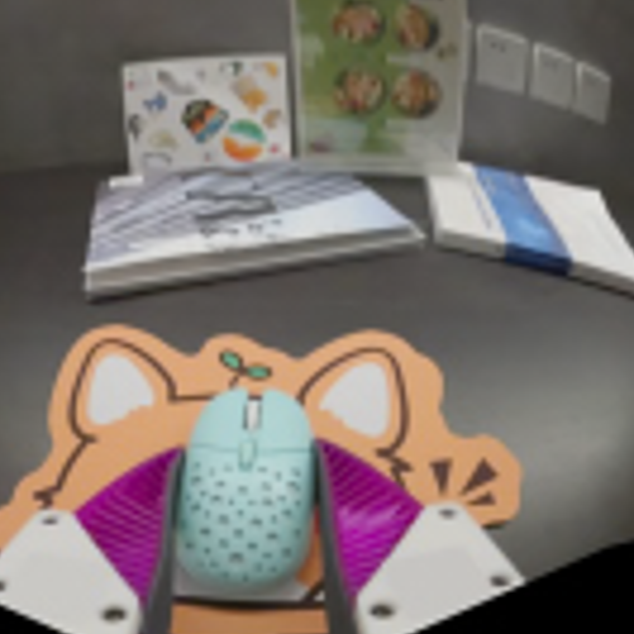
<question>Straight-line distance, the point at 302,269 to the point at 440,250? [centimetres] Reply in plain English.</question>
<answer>The distance of the point at 302,269 from the point at 440,250 is about 14.6 centimeters.</answer>
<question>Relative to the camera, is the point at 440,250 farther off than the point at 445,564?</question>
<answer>Yes.</answer>
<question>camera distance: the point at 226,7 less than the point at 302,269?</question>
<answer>No.</answer>
